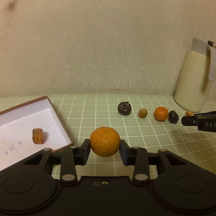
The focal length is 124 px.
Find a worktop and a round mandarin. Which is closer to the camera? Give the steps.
Worktop: pixel (78, 108), depth ≈ 36.7 cm
Round mandarin: pixel (105, 141), depth ≈ 13.4 cm
Depths: 13.4 < 36.7
Closer to the camera: round mandarin
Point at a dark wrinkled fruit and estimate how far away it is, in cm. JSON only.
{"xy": [124, 108], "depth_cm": 34.3}
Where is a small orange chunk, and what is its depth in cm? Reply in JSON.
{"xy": [37, 136], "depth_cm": 23.4}
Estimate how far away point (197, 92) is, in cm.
33.2
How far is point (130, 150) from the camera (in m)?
0.110
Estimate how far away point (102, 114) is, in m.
0.350
